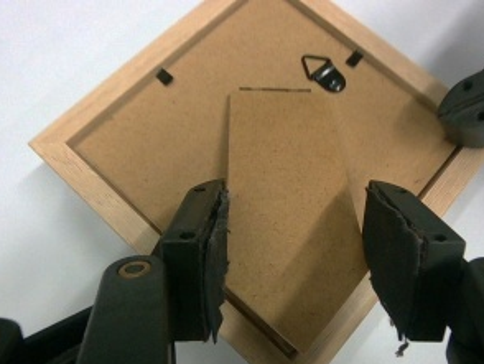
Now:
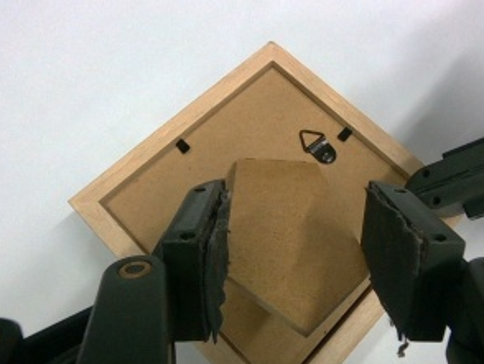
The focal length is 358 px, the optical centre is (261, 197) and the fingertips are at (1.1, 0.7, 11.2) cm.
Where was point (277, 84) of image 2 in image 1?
[273, 5]
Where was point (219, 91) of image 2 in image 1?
[205, 12]
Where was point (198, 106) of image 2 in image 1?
[180, 29]
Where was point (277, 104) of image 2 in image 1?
[274, 26]
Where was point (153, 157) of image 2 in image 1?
[130, 90]
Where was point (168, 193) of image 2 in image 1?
[150, 131]
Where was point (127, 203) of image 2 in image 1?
[101, 144]
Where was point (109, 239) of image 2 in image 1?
[80, 185]
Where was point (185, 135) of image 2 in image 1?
[167, 65]
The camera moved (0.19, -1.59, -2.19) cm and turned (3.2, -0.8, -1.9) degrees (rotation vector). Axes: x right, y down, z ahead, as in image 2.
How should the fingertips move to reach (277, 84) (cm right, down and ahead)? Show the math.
In image 1: (273, 5)
Lens distortion: small
With the camera's turn undone = (273, 5) rotated by (-3.2, 0.8, 1.9) degrees = (283, 30)
Disparity in y = 30 - 84 = -54 px
Pixels from centre = 30 - 197 = -167 px
Depth = (focal length · move down - pixels from centre · move ahead) / disparity = (358 · (-1.59) - (-167) · (-2.19)) / (-54) = (-569.22 - 365.73) / (-54) = -934.95 / (-54) = 17.3 cm
Right of the camera = (x - centre x) · depth / focal length = (277 - 261) · 17.3 / 358 = 0.8 cm
Down from the camera = (y - centre y) · depth / focal length = (84 - 197) · 17.3 / 358 = -5.5 cm
From the fingertips = (right, down, depth) - fingertips = (0.8, -5.5, 17.3) - (1.1, 0.7, 11.2) = (-0.3, -6.2, 6.1) cm
Between the fingers? no
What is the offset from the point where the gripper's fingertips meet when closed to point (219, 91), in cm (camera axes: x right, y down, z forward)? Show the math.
In image 1: (205, 12)
Lens distortion: small
With the camera's turn undone = (205, 12) rotated by (-3.2, 0.8, 1.9) degrees = (217, 35)
Disparity in y = 35 - 91 = -56 px
Pixels from centre = 35 - 197 = -162 px
Depth = (focal length · move down - pixels from centre · move ahead) / disparity = (358 · (-1.59) - (-162) · (-2.19)) / (-56) = (-569.22 - 354.78) / (-56) = -924 / (-56) = 16.5 cm
Right of the camera = (x - centre x) · depth / focal length = (219 - 261) · 16.5 / 358 = -1.9 cm
Down from the camera = (y - centre y) · depth / focal length = (91 - 197) · 16.5 / 358 = -4.9 cm
From the fingertips = (right, down, depth) - fingertips = (-1.9, -4.9, 16.5) - (1.1, 0.7, 11.2) = (-3.0, -5.6, 5.3) cm
Between the fingers? no
